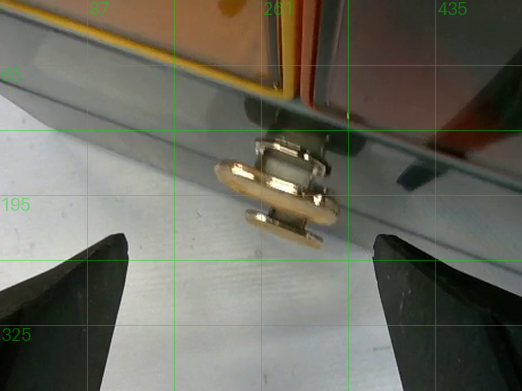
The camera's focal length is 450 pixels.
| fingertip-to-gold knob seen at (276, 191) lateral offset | 0.9 cm right |
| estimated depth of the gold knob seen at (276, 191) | 12.7 cm |
